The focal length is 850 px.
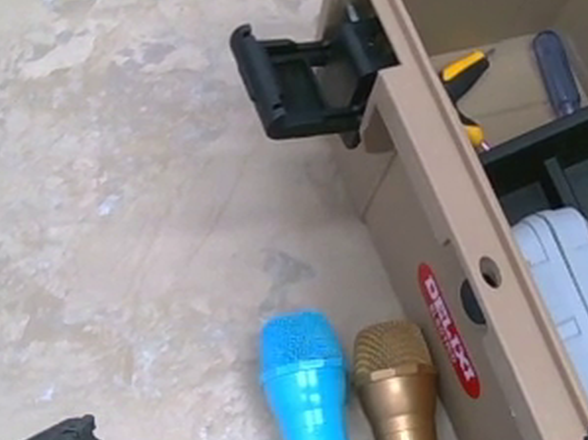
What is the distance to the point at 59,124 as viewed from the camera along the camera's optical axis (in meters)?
0.540

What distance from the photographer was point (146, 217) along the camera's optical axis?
20.55 inches

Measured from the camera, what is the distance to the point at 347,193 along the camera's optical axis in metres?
0.547

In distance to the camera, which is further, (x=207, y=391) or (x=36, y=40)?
(x=36, y=40)

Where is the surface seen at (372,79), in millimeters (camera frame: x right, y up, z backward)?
(38, 66, -406)

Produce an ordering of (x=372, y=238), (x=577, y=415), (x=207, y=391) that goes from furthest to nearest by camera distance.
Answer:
(x=372, y=238)
(x=207, y=391)
(x=577, y=415)

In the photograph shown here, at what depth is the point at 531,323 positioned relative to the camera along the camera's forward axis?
0.337 metres

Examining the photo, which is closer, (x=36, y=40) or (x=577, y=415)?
(x=577, y=415)

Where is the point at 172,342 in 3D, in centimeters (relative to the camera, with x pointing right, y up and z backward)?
(-6.9, -7.1, -49.0)

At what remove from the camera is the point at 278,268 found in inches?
20.46

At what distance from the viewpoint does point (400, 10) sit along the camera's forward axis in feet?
1.287

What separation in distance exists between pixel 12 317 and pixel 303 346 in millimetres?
164

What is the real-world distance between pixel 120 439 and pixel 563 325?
0.247m

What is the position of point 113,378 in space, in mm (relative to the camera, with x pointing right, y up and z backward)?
(-99, -89, -477)

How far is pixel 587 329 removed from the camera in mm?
362

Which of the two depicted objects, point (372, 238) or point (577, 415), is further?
point (372, 238)

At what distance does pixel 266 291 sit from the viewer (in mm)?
512

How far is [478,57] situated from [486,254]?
10.84 inches

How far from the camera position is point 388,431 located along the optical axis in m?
0.455

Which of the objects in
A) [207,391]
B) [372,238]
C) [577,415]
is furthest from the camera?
[372,238]

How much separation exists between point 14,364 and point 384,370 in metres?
0.202

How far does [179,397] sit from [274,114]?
182mm

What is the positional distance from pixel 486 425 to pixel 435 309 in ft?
0.227
